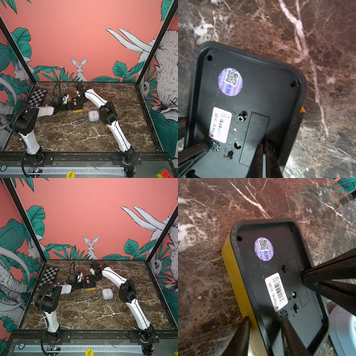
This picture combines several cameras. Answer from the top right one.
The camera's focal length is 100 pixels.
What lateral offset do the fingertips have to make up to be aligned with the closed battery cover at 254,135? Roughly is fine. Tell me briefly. 1 cm to the left, approximately.
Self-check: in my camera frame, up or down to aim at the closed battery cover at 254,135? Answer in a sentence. Move the hand up.
